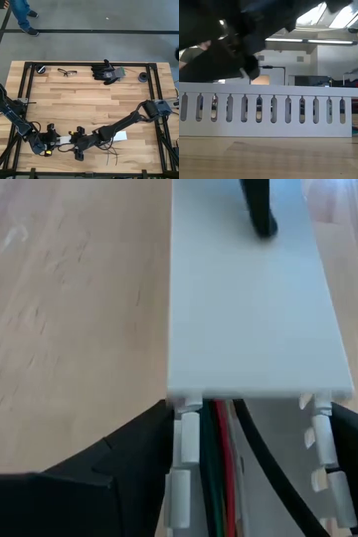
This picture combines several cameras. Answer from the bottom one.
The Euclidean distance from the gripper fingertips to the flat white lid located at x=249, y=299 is 1.6 inches.
